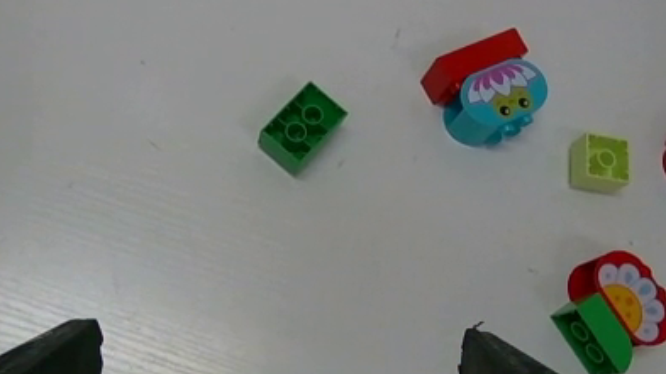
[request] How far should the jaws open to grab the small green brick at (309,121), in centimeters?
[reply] Maybe 3.1 centimeters.
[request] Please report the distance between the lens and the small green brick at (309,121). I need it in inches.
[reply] About 16.4 inches.
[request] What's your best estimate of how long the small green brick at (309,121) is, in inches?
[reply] About 2.0 inches.
